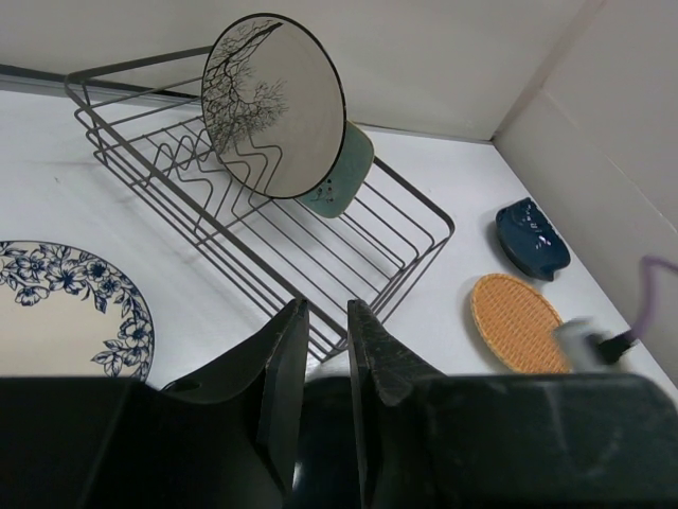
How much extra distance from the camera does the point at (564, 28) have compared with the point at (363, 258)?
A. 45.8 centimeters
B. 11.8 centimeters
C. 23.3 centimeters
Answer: C.
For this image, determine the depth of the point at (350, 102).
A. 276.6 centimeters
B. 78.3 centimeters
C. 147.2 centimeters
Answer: B.
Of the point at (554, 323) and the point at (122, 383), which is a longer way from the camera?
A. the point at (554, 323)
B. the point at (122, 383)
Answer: A.
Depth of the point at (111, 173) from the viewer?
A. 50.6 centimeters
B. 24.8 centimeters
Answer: A.
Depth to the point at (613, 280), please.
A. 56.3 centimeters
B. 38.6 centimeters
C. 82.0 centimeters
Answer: C.
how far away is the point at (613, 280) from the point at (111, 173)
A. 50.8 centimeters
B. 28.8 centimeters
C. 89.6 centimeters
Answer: C.
